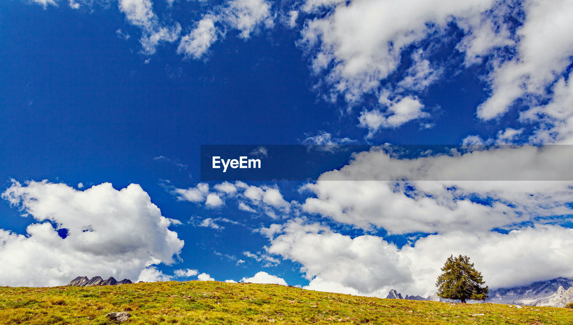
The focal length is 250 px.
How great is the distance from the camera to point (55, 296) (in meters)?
26.8

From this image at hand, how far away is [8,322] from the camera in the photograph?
19.7m

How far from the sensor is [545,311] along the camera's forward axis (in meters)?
36.6

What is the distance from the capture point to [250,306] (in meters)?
28.6

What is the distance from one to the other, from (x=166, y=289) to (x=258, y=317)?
15.3 meters

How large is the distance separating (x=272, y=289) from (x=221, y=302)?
1117cm

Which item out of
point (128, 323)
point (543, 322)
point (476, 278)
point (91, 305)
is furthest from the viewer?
point (476, 278)

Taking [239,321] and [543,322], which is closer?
[239,321]

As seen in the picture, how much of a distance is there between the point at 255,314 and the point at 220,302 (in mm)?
5400

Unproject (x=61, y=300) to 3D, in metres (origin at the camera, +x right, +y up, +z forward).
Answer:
(-22.93, -14.01, 25.30)

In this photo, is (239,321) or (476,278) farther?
(476,278)

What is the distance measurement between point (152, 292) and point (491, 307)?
1956 inches

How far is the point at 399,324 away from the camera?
88.0ft

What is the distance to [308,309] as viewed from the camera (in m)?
29.4

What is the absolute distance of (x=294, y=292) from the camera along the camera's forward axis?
3769 centimetres

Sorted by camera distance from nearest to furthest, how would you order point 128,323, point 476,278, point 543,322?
point 128,323
point 543,322
point 476,278

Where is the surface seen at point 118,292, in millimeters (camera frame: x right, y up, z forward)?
(-20417, -15768, 30141)

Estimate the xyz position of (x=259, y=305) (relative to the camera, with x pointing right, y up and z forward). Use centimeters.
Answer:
(-326, -1714, 2988)

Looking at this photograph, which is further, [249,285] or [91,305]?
[249,285]

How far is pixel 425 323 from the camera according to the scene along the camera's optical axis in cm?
2791

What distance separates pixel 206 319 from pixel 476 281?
68519mm

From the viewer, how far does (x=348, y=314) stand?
28484 mm

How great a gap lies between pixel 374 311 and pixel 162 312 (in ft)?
80.3
